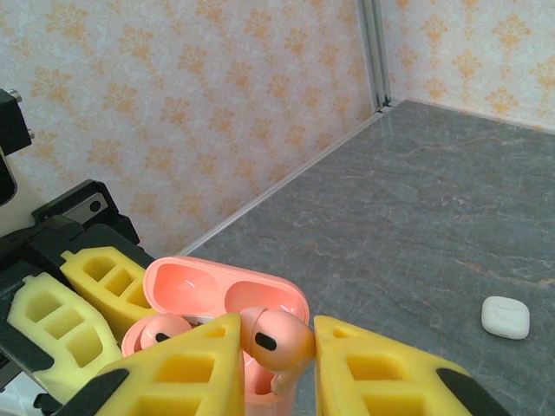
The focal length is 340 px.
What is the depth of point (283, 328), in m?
0.083
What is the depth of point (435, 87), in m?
0.731
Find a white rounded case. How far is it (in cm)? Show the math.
Position in the image: (505, 318)
Edges: (502, 337), (508, 298)
Span in pixels = √((508 − 502)² + (337 − 298)²) = 39 px
Actual span ≈ 4.5 cm
Distance from the camera = focal length × actual span ÷ span in pixels = 340 × 4.5 ÷ 39 = 39.2 cm
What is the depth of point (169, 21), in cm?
55.1
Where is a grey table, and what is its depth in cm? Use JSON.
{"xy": [416, 217], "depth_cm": 54.1}
